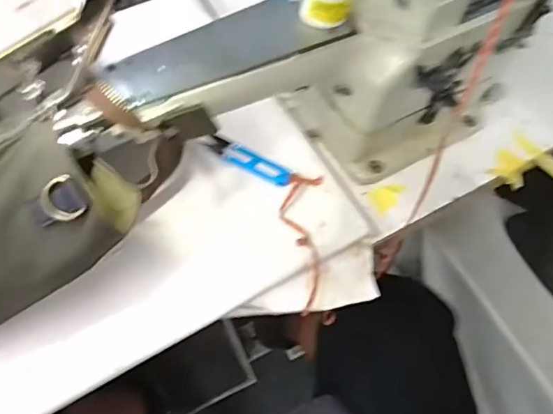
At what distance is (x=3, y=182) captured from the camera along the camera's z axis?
0.940ft

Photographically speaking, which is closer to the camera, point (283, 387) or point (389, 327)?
point (389, 327)

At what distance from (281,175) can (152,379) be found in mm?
687

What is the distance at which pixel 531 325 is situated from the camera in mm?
680

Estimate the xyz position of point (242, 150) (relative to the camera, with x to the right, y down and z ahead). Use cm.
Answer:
(-3.3, -5.5, 45.0)

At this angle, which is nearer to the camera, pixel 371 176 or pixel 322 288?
pixel 322 288

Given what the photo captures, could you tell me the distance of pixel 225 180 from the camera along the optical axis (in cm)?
43.4

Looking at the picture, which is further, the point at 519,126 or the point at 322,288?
the point at 519,126

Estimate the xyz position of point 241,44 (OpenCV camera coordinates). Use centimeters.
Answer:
(-2.5, -11.8, 33.4)

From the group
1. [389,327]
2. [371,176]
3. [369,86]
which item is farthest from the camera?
[389,327]

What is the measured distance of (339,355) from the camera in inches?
24.74

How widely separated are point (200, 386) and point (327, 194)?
69.3cm

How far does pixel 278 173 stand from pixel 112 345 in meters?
0.21

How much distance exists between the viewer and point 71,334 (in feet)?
1.21

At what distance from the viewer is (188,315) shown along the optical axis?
384 millimetres

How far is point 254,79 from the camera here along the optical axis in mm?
333

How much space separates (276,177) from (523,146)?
269 millimetres

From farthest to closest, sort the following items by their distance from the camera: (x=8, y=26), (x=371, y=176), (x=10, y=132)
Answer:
(x=371, y=176) → (x=10, y=132) → (x=8, y=26)

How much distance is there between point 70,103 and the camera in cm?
29.4

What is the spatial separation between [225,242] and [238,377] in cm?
66.6

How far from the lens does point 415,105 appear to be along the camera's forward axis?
16.92 inches

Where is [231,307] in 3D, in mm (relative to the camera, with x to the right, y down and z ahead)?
(-38, 84, 389)

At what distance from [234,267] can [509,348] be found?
445 millimetres
